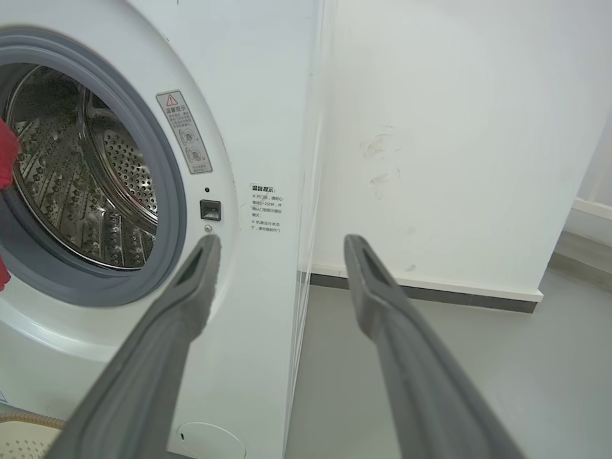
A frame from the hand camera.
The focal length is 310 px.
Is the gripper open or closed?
The gripper is open.
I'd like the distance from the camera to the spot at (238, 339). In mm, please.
381
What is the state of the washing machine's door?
It is open.
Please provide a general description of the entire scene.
A white front-loading washing machine stands on the left, with its metal drum visible and a red item at the left edge of the view. Part of a cream basket with small holes appears in the lower left corner. Two grey gripper fingers extend into the view in front of a white wall and a grey floor.
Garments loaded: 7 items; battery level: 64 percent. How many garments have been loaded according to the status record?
7 items.
